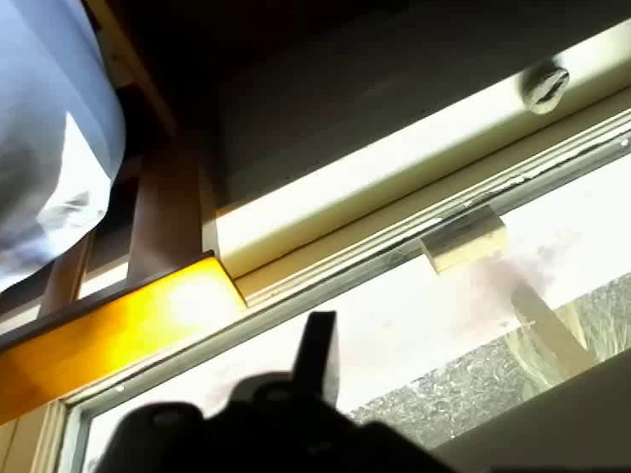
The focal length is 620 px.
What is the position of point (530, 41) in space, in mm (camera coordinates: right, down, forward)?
(268, -245, 759)

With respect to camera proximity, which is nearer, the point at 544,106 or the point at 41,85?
the point at 41,85

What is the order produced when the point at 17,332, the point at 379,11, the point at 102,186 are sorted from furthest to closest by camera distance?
the point at 379,11 > the point at 102,186 > the point at 17,332

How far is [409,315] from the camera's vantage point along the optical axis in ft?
2.446

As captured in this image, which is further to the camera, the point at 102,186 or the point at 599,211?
the point at 599,211

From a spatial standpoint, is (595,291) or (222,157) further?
(222,157)

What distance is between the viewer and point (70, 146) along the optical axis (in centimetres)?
59.7

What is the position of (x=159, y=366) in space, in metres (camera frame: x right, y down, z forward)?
(-0.195, 0.166, 0.815)

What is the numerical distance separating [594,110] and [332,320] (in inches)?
28.13

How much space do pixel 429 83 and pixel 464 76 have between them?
0.045m

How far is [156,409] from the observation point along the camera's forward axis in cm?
11.1

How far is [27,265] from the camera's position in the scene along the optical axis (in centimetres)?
63.8

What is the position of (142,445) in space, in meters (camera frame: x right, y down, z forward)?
(-0.028, 0.034, 0.104)

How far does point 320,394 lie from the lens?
0.124m

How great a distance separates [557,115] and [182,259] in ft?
1.629

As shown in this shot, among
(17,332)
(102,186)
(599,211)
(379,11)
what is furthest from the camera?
(379,11)

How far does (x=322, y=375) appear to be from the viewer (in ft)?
0.417

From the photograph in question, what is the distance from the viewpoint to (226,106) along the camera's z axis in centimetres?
97.6

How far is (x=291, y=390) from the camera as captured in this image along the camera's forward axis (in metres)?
0.119

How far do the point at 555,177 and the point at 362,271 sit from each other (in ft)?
0.911

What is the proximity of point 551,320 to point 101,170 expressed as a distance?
0.486 meters

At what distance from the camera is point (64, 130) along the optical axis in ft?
1.937

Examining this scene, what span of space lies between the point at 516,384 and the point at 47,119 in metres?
0.507
